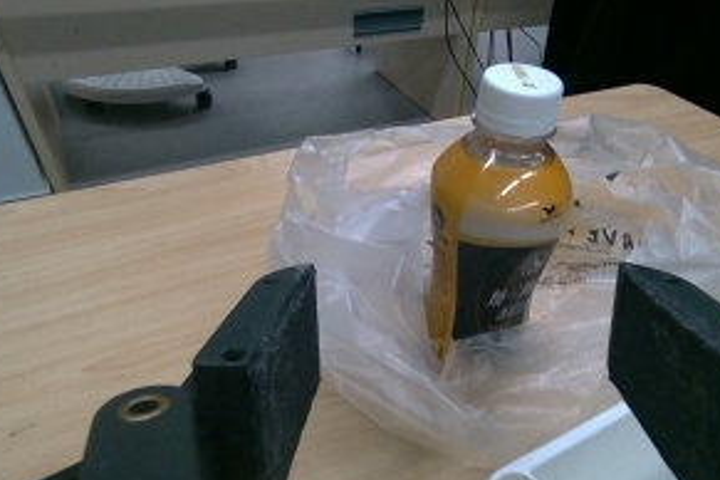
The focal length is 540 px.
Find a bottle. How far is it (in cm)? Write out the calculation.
Position in the image: (501, 181)
Endpoints: (432, 209), (566, 214)
Apparent size = sqrt((566 - 432)**2 + (214 - 209)**2) = 134 px
Physical size ~ 5.2 cm
Depth = focal length * physical size / apparent size = 540 * 5.2 / 134 = 21.0 cm
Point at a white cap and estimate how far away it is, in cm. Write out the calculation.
Position in the image: (518, 92)
Endpoints: (478, 92), (558, 108)
Apparent size = sqrt((558 - 478)**2 + (108 - 92)**2) = 82 px
Physical size ~ 2.9 cm
Depth = focal length * physical size / apparent size = 540 * 2.9 / 82 = 19.1 cm
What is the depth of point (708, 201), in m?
0.340
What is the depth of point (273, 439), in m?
0.074
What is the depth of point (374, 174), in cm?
32.1
